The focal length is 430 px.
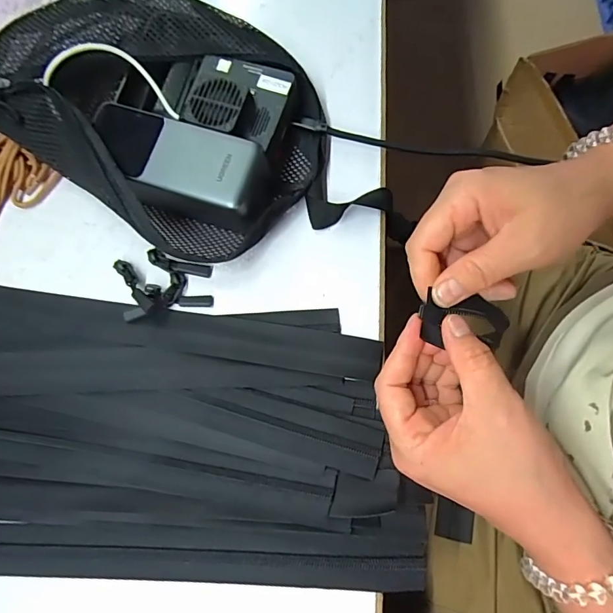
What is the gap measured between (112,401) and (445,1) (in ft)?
5.629

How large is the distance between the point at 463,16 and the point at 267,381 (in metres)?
1.706

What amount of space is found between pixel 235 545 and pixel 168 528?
44 mm

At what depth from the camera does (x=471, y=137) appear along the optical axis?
6.423ft

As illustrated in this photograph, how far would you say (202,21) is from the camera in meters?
0.341

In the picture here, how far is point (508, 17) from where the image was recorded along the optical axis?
1.498 metres

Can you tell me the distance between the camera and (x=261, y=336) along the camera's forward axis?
309 millimetres

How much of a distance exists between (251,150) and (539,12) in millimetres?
1699

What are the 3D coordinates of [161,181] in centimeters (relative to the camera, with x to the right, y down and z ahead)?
(-10.1, -8.7, 30.4)

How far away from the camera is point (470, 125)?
1.908 m

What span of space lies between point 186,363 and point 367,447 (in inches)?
5.41

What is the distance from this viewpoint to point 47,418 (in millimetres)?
297

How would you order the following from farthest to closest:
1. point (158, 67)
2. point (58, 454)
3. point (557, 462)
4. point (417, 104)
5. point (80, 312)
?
point (417, 104) → point (158, 67) → point (80, 312) → point (58, 454) → point (557, 462)

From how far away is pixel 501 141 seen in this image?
91.0cm

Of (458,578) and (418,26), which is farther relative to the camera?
(418,26)

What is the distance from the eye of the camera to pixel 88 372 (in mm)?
305

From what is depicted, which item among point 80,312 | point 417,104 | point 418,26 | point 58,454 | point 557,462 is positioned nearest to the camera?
point 557,462

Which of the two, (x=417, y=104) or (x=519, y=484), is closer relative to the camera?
(x=519, y=484)

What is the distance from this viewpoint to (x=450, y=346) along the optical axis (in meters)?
0.235

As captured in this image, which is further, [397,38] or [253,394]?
[397,38]

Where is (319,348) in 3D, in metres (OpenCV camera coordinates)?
(0.009, 0.030, 0.301)

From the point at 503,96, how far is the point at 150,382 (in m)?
0.894

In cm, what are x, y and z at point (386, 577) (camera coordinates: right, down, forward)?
(4.9, 16.7, 26.0)
